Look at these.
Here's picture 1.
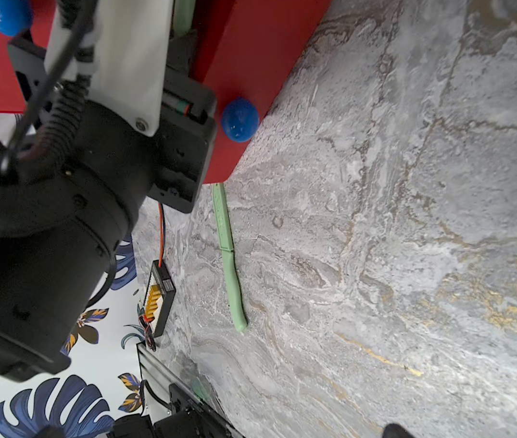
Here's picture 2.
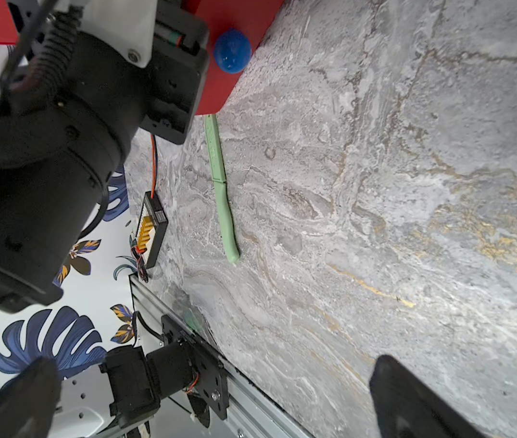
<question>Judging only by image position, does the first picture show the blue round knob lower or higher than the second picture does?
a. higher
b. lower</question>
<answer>b. lower</answer>
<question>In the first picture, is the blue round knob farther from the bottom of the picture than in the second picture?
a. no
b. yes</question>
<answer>a. no</answer>
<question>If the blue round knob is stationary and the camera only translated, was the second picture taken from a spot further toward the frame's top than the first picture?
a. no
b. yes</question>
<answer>a. no</answer>
